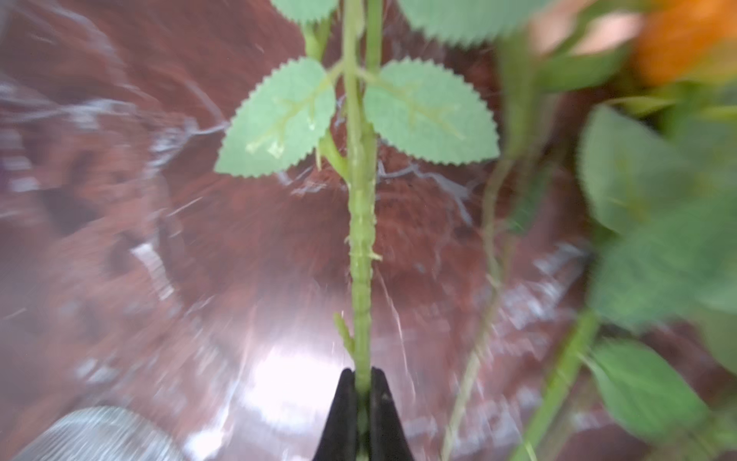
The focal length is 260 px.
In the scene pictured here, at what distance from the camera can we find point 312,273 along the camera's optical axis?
0.13 meters

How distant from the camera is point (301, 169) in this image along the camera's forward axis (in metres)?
0.12

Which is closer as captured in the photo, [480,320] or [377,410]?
[377,410]

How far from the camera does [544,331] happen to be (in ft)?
0.43

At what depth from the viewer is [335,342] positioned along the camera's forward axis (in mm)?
133

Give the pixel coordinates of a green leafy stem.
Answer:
(361, 239)

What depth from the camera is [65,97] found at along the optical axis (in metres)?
0.12

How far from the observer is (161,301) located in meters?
0.13

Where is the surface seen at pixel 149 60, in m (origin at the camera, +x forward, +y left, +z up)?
(0.118, 0.095, 0.073)

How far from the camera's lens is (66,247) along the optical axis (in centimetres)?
12.8

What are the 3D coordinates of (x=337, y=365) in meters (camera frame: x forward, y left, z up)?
(0.135, 0.011, -0.064)

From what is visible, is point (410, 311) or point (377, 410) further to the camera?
point (410, 311)

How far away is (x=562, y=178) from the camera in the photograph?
0.12 meters

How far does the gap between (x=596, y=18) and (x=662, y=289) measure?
10.1 cm

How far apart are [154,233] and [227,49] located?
3.48 inches

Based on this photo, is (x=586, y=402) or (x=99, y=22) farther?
(x=586, y=402)

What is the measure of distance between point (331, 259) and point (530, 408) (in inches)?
5.08

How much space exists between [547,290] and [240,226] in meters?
0.15
